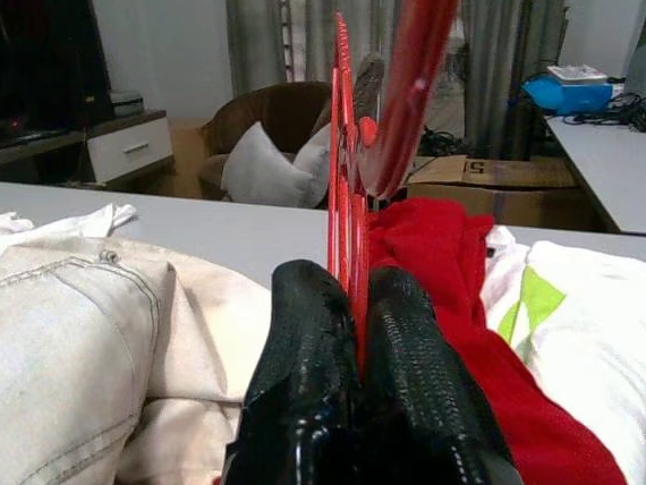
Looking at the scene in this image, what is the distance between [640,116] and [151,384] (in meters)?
1.11

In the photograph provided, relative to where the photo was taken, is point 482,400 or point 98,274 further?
point 98,274

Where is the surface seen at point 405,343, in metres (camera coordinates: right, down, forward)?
(0.012, 0.015, 0.067)

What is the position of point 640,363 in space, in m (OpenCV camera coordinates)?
(0.207, 0.079, 0.306)

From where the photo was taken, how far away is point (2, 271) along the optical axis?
0.838 ft

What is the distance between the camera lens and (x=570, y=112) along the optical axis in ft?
3.74

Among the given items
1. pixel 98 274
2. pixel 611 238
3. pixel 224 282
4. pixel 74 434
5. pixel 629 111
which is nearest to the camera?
pixel 74 434

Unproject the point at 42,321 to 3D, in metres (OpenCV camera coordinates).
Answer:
(-0.135, 0.038, 0.219)

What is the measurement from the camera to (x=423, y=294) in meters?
0.08

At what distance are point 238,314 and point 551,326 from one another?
22.6 centimetres

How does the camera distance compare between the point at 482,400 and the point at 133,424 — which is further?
the point at 133,424

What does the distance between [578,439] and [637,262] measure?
30.2cm

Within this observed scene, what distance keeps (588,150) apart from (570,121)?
0.26 meters

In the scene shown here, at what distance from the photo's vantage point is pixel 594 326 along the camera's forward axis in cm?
33.3

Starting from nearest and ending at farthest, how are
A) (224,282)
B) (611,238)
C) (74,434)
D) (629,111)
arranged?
(74,434)
(224,282)
(611,238)
(629,111)

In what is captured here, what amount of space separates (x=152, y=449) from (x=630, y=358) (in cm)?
30.4

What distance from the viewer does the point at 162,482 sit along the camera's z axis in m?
0.25

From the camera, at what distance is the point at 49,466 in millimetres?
175

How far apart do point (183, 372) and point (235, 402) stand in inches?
1.55

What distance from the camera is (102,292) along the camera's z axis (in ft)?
0.81

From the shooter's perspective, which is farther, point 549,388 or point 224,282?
point 224,282

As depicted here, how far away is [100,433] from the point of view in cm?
20.0

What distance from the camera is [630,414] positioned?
26.0cm
